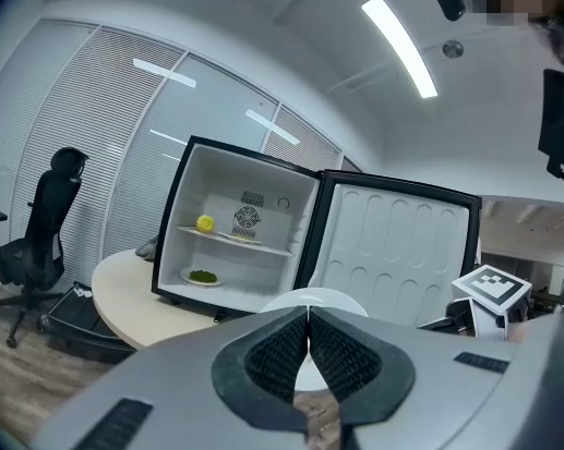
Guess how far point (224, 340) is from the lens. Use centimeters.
6.6 cm.
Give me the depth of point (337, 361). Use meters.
0.070 m.
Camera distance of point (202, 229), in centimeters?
44.7 cm.
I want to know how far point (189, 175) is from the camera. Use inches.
17.5 in.
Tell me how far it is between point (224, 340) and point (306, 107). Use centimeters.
234.9 cm.
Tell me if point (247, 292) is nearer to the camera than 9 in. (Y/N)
N.
